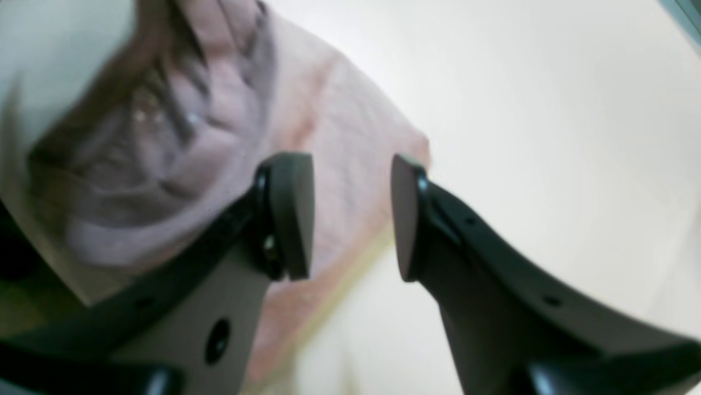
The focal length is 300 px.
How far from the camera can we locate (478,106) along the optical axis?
265 mm

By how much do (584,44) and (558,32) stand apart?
0.102ft

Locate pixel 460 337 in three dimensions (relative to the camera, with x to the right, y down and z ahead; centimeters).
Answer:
(2.8, 3.6, 7.6)

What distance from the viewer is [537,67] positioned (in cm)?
28.7

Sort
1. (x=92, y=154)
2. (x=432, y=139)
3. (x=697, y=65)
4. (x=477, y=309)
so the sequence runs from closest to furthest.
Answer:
(x=477, y=309)
(x=92, y=154)
(x=432, y=139)
(x=697, y=65)

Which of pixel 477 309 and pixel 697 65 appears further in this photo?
pixel 697 65

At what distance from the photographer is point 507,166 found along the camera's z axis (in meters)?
0.260

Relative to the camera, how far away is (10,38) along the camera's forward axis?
0.650ft

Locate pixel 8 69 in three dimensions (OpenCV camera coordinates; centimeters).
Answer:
(-22.9, -8.6, 19.5)

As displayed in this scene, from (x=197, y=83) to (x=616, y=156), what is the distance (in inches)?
14.40

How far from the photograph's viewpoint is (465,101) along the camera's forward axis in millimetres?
263

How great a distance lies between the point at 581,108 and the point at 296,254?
0.328 metres

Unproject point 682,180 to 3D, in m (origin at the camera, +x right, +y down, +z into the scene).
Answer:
(0.336, -0.018, 0.299)

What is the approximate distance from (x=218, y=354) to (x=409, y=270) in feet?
0.186

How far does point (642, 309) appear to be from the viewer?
0.857 feet

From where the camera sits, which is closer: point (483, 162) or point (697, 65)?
point (483, 162)

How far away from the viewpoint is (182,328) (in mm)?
56

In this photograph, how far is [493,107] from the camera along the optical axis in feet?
0.880

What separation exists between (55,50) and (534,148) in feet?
1.243

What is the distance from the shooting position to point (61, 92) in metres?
0.200

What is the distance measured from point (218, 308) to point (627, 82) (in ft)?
1.395

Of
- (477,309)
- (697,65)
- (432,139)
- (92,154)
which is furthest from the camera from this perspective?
(697,65)

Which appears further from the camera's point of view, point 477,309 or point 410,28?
point 410,28
